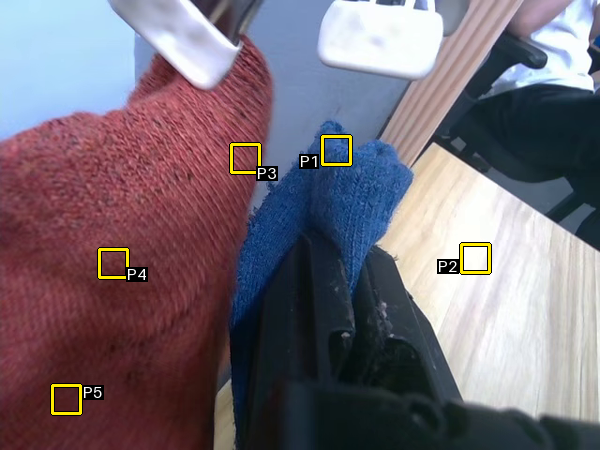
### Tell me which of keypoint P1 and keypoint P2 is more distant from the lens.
keypoint P2

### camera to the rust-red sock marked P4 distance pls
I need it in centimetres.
6 cm

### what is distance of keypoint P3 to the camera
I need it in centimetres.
8 cm

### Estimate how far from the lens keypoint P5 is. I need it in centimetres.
7 cm

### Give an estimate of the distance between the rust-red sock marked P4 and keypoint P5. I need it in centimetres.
3 cm

